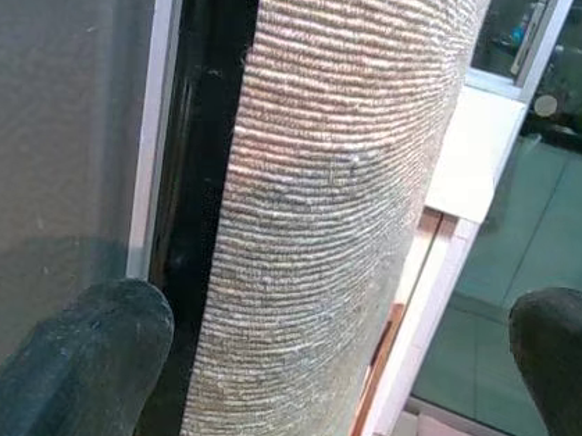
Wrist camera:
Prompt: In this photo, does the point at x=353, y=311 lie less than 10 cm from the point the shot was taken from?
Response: no

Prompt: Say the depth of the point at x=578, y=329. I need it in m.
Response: 0.081 m

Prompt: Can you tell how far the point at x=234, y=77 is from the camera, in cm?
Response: 9.6 cm

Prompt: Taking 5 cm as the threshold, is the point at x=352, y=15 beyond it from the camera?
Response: yes

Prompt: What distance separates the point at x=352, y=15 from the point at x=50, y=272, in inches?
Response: 3.3 in

